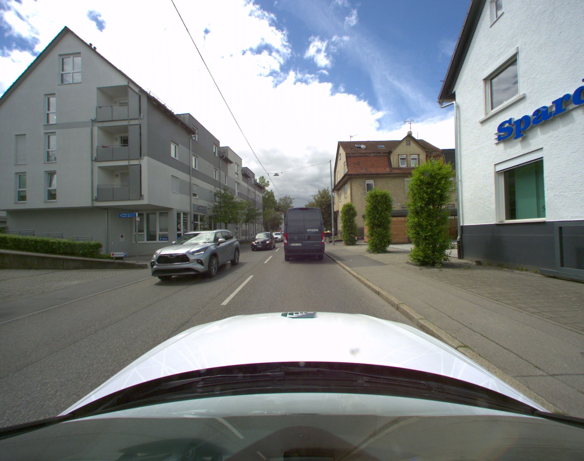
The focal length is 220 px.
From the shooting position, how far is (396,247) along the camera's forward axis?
15.0m

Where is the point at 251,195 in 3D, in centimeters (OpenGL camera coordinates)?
(-813, 598, -3950)

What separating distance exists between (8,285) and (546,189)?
54.6ft

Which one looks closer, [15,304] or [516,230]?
[15,304]

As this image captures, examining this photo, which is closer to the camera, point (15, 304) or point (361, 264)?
point (15, 304)

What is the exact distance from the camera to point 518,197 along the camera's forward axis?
838cm

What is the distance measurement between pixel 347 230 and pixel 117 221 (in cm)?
1889

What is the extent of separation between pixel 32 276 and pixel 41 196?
11.6 m

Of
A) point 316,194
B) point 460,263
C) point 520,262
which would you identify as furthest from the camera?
point 316,194

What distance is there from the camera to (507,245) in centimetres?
690

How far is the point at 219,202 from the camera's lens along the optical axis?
2339cm

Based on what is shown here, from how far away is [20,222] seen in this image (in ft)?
57.8

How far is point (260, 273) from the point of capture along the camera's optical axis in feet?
26.1

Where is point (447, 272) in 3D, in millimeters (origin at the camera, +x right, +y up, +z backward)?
(4515, -1279, -6519)

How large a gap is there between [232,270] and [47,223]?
1912 centimetres

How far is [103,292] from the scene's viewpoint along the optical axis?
20.6 feet

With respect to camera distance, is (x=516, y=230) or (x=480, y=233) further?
(x=480, y=233)

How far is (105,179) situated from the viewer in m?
16.5

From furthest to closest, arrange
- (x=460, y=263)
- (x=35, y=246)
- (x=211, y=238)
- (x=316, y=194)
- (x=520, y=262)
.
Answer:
1. (x=316, y=194)
2. (x=35, y=246)
3. (x=211, y=238)
4. (x=460, y=263)
5. (x=520, y=262)

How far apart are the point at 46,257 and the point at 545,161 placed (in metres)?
19.8

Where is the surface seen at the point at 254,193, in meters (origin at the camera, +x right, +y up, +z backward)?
(-7.95, 6.80, -41.85)

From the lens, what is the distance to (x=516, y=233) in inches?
260

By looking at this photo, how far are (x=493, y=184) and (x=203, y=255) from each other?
1005 cm
